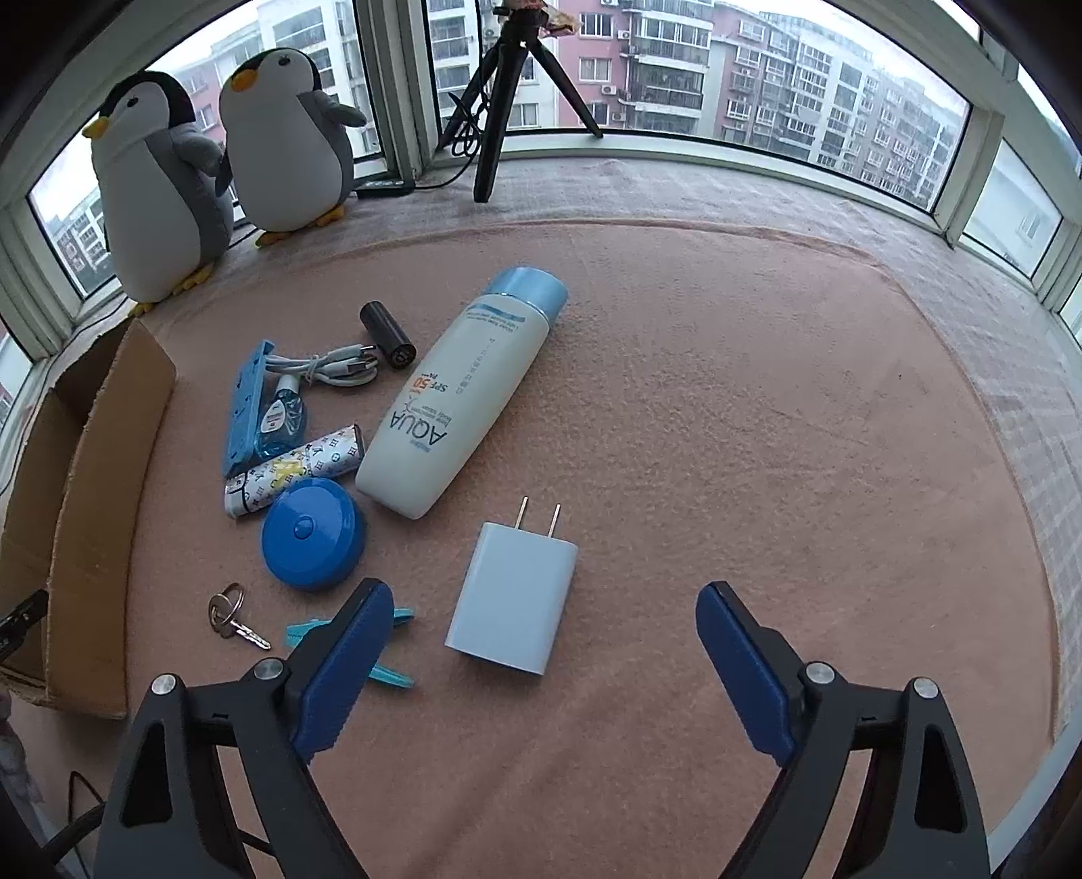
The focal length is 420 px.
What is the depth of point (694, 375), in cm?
20.6
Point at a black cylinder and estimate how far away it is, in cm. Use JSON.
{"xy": [385, 330], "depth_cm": 20.7}
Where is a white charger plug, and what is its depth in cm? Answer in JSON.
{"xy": [512, 596], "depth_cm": 13.4}
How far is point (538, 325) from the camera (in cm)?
19.4
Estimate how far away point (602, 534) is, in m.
0.166
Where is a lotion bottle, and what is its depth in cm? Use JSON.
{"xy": [464, 383], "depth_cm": 17.3}
